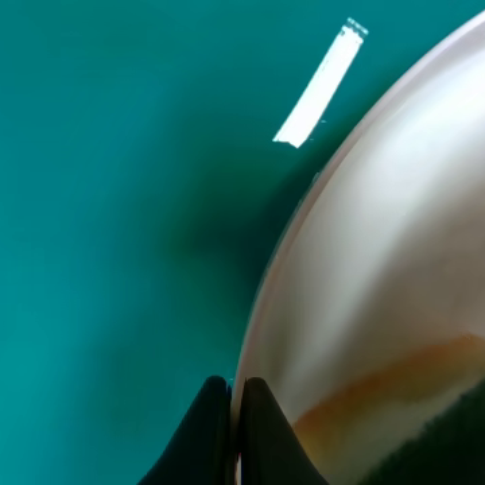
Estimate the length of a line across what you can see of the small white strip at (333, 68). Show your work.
Actual span ≈ 4.0 cm
Edge pixels: (288, 142), (360, 25)
Span in the image = sqrt((360 - 288)^2 + (142 - 25)^2) = 137 px
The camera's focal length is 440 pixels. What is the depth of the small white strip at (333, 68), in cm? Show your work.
Distance = focal length * actual span / span in the image = 440 * 4.0 / 137 = 12.8 cm
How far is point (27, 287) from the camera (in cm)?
14.7
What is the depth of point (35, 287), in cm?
14.7
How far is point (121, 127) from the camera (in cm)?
13.8
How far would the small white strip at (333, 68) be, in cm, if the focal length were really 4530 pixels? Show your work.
Distance = focal length * actual span / span in the image = 4530 * 4.0 / 137 = 132.3 cm
